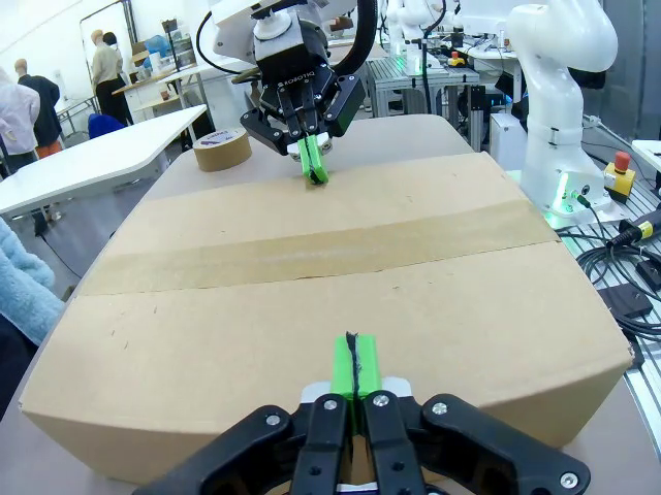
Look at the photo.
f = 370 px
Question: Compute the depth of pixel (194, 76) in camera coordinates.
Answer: 316 cm

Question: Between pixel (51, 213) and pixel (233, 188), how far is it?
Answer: 360 cm

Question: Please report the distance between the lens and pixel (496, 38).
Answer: 179 cm

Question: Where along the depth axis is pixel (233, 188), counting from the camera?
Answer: 32 cm

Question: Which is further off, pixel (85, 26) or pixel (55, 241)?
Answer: pixel (85, 26)

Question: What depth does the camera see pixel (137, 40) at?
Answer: 346 cm

